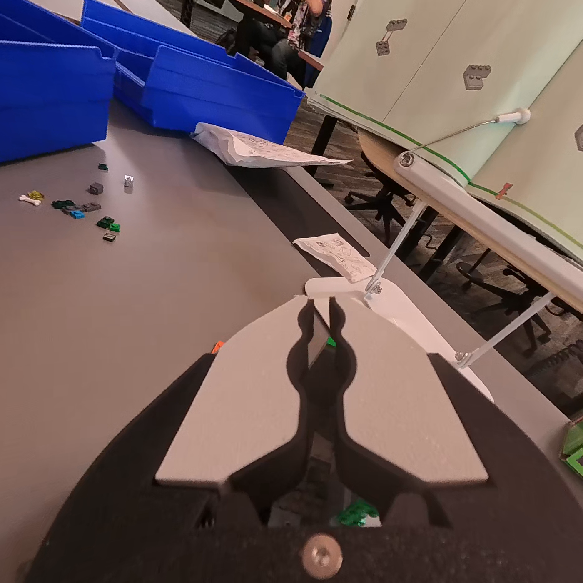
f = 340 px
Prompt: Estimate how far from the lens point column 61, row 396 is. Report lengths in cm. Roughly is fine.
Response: about 22 cm

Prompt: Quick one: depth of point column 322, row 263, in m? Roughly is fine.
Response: about 0.45 m

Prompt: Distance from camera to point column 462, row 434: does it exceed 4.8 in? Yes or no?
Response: no

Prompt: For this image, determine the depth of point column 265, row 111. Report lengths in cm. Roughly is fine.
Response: about 63 cm

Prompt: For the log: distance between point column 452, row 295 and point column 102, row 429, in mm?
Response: about 2323 mm

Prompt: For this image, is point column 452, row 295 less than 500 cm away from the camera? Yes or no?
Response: yes

